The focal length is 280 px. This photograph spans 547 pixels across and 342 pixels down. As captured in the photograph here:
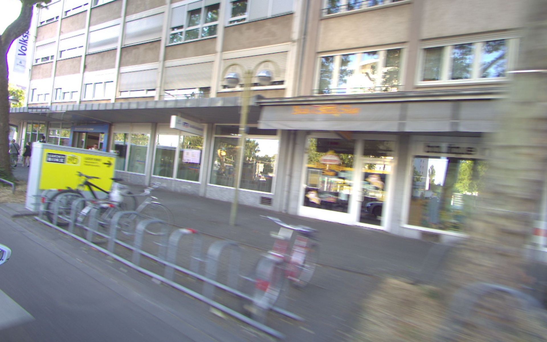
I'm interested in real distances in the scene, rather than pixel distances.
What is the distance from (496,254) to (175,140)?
13422 millimetres

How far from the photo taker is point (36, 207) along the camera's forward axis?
6271 millimetres

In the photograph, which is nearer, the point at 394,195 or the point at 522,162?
the point at 522,162

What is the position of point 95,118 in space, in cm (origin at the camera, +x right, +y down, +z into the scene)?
(-950, -304, 1488)

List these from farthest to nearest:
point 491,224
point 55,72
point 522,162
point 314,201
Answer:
point 55,72
point 314,201
point 491,224
point 522,162

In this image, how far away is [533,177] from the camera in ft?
8.15

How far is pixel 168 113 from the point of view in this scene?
36.3 feet

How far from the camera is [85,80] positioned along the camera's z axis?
57.4ft

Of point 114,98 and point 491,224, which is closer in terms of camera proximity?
point 491,224

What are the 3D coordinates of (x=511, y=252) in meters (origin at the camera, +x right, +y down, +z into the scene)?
(2.21, 0.67, 2.62)

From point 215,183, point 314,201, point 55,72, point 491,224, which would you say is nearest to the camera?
point 491,224

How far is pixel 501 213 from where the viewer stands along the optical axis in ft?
8.71

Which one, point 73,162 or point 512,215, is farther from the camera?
point 73,162

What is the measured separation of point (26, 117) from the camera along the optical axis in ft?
59.4

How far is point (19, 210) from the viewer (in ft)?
21.2

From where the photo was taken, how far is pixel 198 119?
11505 millimetres

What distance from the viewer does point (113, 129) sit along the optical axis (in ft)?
51.6

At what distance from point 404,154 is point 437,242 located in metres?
2.57

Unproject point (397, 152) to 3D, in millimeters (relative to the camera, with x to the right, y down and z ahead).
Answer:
(3708, -753, 8459)

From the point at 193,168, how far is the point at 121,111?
3.76 metres

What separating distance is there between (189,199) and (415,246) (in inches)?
319

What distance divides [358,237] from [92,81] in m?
17.8

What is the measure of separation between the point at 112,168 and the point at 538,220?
28.3 ft
